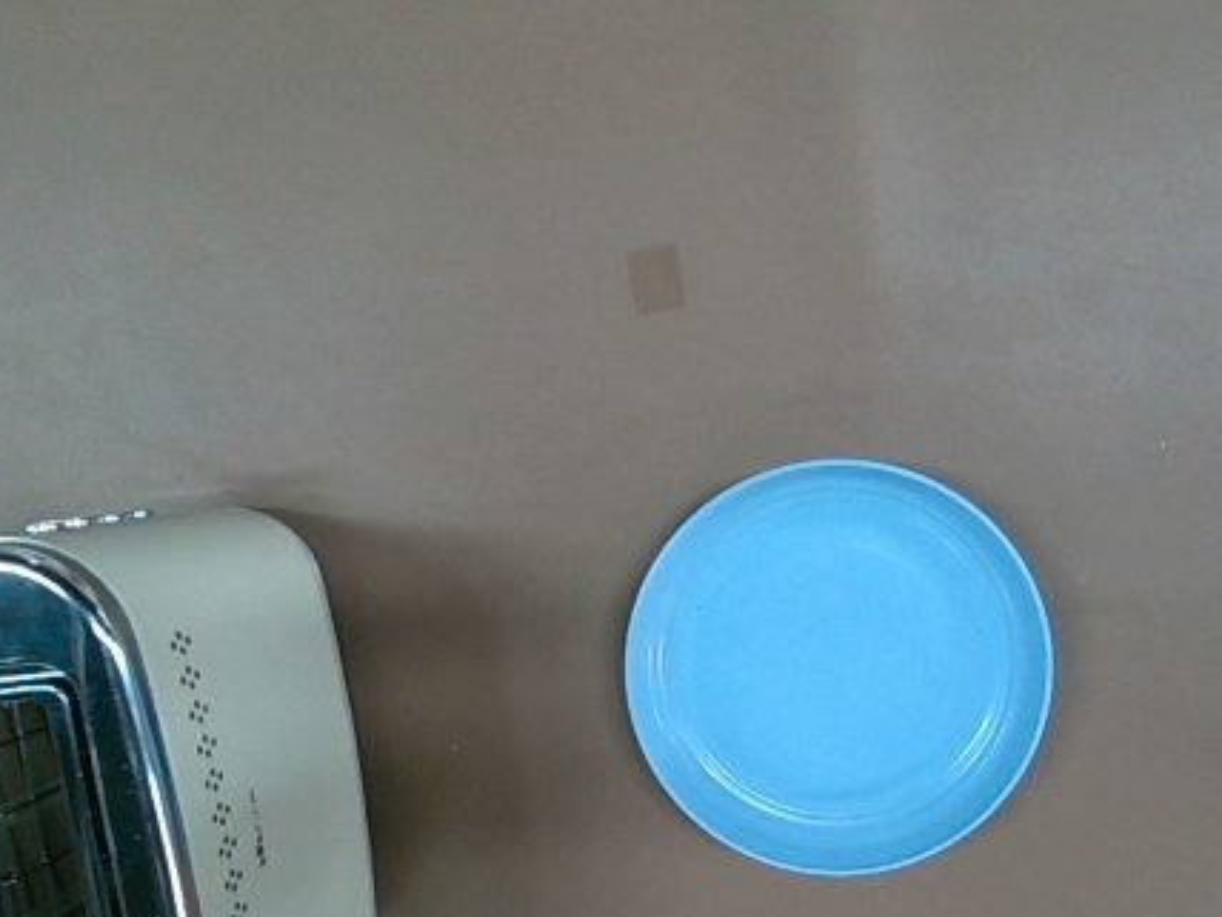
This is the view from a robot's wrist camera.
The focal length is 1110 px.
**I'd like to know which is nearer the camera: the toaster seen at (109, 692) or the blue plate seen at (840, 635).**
The toaster

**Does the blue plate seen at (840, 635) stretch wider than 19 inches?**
No

